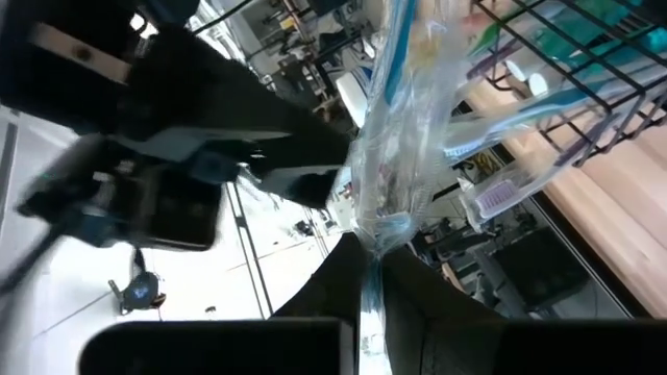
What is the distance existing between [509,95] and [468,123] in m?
0.323

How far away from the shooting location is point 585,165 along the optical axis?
1.433 ft

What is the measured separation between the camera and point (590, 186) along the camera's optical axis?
1.459 feet

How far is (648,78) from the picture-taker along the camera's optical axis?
0.215 metres

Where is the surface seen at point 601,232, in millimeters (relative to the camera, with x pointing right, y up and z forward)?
(368, -58, 462)

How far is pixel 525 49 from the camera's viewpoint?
260 mm

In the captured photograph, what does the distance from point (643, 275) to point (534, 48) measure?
37.2 centimetres

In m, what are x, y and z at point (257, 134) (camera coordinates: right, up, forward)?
(-0.036, 0.026, 0.155)

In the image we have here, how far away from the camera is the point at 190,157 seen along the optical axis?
182 millimetres

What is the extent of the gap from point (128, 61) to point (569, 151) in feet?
0.901

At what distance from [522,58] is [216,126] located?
0.797ft

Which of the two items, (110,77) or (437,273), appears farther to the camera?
(110,77)

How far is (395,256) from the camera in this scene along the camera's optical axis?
0.088m

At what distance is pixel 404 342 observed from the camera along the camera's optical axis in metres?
0.072

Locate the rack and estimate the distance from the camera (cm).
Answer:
(563, 63), 24.1 cm

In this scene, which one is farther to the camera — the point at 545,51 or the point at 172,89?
the point at 545,51

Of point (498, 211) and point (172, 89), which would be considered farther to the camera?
point (498, 211)

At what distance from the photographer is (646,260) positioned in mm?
407
